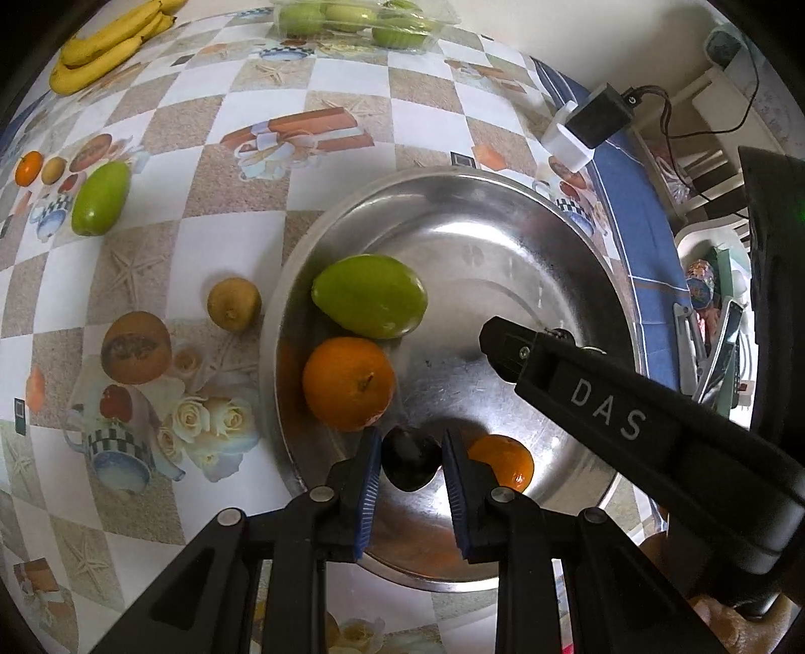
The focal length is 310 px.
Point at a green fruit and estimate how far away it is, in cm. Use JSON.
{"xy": [373, 296], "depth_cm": 12.9}
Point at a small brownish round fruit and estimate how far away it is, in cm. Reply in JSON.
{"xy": [233, 301], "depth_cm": 12.0}
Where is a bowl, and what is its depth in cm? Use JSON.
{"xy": [490, 248], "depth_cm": 18.7}
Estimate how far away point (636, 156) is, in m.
0.33
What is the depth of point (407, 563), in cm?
12.2
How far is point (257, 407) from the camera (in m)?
0.14
